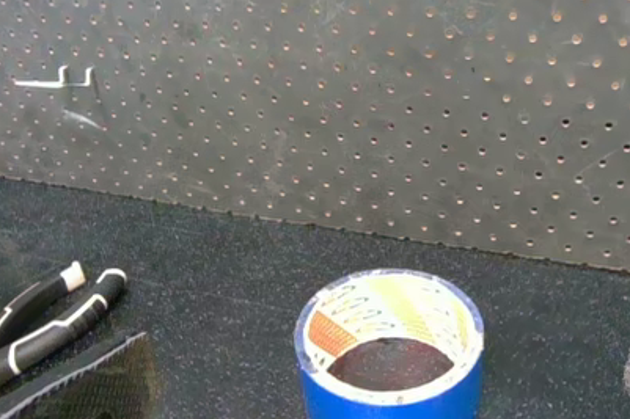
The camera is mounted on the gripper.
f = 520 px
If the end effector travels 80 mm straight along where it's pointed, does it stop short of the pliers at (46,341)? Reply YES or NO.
YES
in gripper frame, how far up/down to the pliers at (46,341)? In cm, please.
15.6 cm down
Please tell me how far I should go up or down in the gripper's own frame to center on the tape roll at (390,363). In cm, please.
16.2 cm down
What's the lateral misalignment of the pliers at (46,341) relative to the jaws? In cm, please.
21.0 cm left
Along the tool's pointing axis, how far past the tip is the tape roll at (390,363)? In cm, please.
around 14.0 cm
